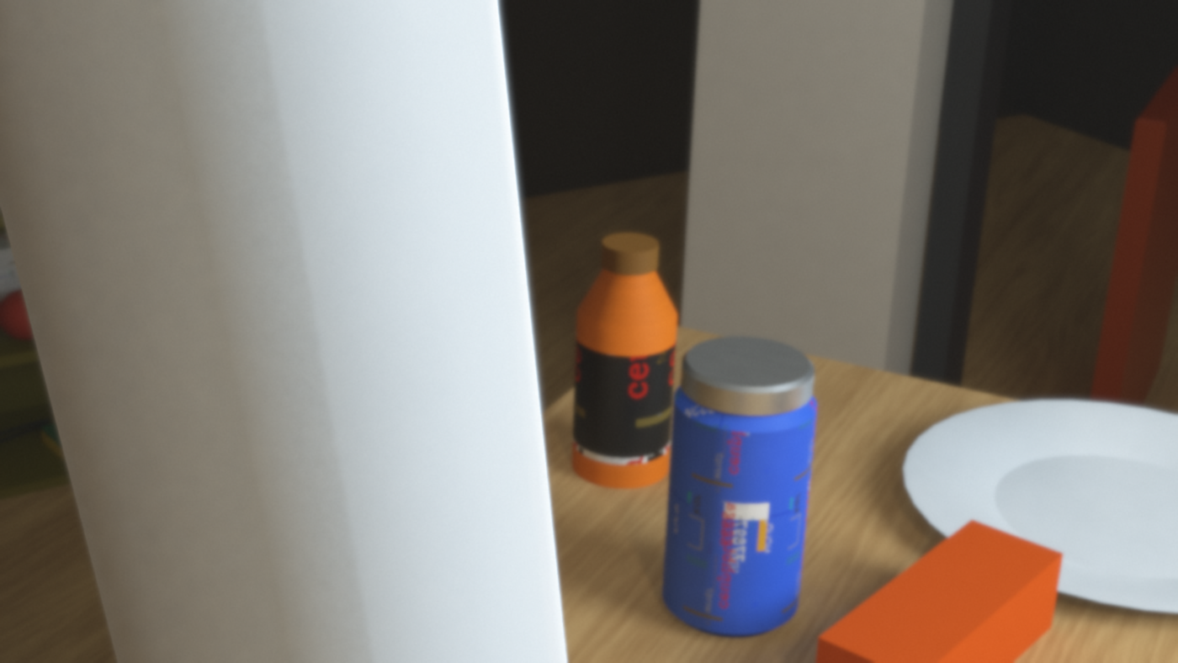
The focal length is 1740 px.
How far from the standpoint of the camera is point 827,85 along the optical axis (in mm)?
2472

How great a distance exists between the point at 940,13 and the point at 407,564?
2305 millimetres

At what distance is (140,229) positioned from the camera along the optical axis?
0.235 meters

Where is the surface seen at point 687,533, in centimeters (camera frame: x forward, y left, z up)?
(80.1, -4.5, -9.2)

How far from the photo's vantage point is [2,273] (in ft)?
8.795

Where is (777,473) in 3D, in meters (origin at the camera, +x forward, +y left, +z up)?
(0.779, -0.084, -0.063)

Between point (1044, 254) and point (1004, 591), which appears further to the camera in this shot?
point (1044, 254)

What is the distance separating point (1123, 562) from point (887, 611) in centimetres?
18.5

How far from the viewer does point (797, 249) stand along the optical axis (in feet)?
8.466

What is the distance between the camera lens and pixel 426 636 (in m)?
0.273

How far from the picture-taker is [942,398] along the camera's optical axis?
107.0 centimetres

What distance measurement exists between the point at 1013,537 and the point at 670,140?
346.3 centimetres

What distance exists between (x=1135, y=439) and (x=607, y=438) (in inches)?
12.29

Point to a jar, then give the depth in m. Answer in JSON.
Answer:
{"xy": [739, 485], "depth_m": 0.779}

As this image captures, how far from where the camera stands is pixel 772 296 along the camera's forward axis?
2.625 meters

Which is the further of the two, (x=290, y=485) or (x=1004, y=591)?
(x=1004, y=591)

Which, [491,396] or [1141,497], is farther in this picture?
[1141,497]

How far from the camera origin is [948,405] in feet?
3.479
